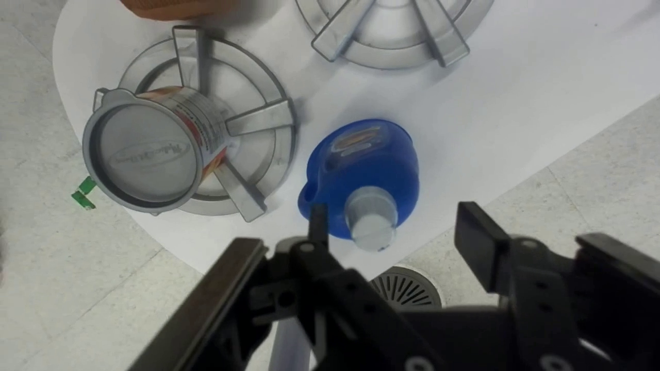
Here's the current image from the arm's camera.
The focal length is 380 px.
Seen from the camera, the spot at pixel column 478, row 323 lies at a depth of nine centimetres.
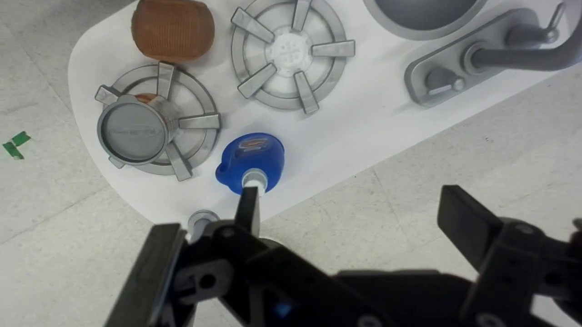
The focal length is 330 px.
Seen from the camera, the blue bottle located at column 254, row 156 lies at a depth of thirty-five centimetres.
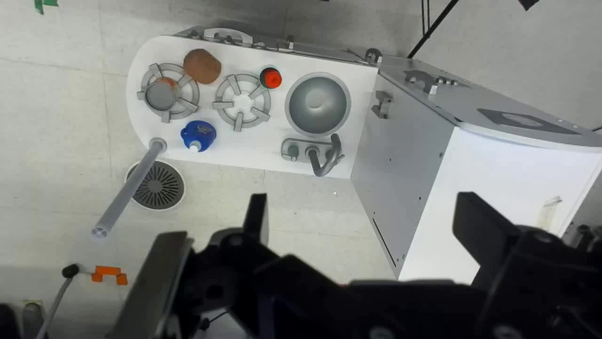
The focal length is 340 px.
Seen from the camera, the spot at pixel column 206, row 236 lies at a depth of one hundred forty-nine centimetres.
